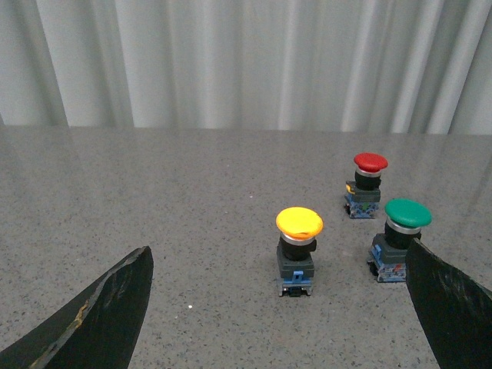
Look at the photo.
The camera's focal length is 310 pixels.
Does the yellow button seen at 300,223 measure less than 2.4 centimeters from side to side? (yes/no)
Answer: no
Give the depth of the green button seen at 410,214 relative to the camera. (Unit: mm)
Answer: roughly 260 millimeters
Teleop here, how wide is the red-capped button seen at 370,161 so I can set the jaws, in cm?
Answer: roughly 3.8 centimeters
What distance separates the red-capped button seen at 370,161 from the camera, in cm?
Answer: roughly 35.3 centimeters
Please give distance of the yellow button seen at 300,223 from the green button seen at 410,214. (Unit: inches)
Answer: roughly 3.8 inches
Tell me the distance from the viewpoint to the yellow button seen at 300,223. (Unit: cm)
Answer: roughly 25.2 centimeters
